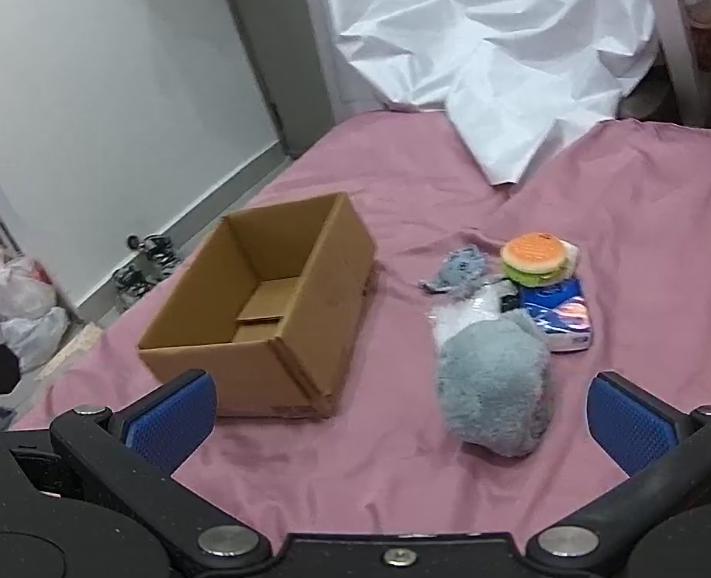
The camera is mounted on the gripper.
<question>Can the camera see the fluffy grey-blue plush right now? (Y/N)</question>
<answer>Y</answer>
<question>Tell me the distance from the camera to the point at (45,66).</question>
<answer>approx. 133.0 cm</answer>
<question>Where in the image do you see the white sheet, and how far from the camera (in cm)?</question>
<answer>(485,19), 88.2 cm</answer>
<question>Point to a burger-shaped toy.</question>
<answer>(536,255)</answer>
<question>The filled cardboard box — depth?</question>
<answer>This image doesn't seem to have a filled cardboard box in it.</answer>
